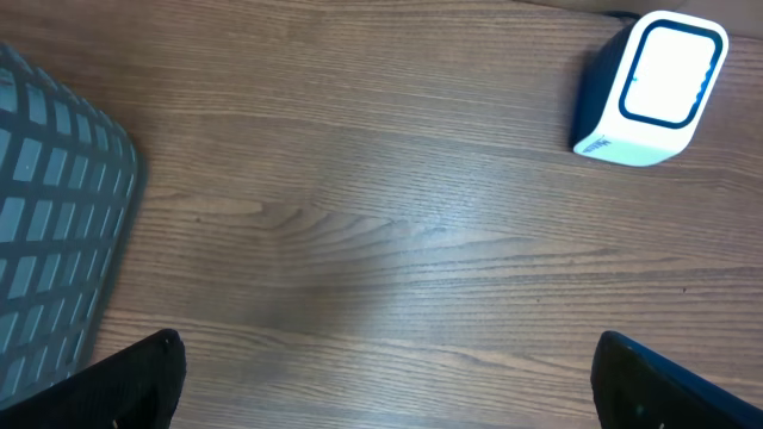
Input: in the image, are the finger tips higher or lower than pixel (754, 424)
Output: higher
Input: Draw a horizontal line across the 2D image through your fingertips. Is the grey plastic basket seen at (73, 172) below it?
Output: no
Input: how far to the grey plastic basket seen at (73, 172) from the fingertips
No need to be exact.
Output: 29 centimeters
